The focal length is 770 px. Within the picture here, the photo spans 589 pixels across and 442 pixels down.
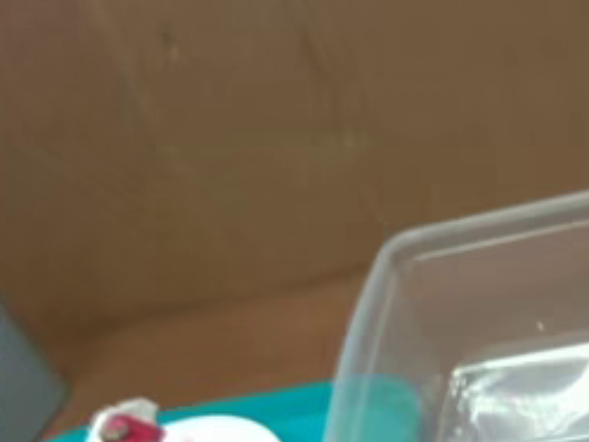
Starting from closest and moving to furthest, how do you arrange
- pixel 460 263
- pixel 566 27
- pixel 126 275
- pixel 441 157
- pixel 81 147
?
pixel 460 263 < pixel 566 27 < pixel 441 157 < pixel 81 147 < pixel 126 275

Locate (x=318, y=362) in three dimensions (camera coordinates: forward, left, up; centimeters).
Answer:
(57.2, -1.9, -10.5)

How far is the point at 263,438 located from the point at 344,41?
0.293m

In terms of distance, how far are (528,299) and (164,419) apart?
0.275m

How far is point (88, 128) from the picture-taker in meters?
0.670

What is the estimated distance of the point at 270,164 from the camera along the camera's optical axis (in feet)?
2.124

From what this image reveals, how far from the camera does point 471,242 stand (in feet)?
1.400

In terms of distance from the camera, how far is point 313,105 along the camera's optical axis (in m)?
0.615

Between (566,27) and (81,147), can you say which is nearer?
(566,27)

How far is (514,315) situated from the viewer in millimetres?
446

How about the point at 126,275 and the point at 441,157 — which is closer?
the point at 441,157

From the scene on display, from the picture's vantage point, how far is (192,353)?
0.662 m

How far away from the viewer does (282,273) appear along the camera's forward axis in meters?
0.697

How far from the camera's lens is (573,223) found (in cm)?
40.7

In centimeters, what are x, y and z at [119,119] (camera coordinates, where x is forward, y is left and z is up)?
(66.0, 13.5, 8.0)

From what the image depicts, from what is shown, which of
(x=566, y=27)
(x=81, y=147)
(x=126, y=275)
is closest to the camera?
(x=566, y=27)

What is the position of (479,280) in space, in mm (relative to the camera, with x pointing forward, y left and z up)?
(437, -107, -34)

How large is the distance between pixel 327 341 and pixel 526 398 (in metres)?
0.195

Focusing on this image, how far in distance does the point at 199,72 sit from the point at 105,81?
7.7cm

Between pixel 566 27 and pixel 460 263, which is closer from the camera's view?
pixel 460 263

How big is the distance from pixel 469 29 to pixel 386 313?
0.257 meters

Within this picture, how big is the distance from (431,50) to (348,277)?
0.210 meters

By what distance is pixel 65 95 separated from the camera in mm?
660
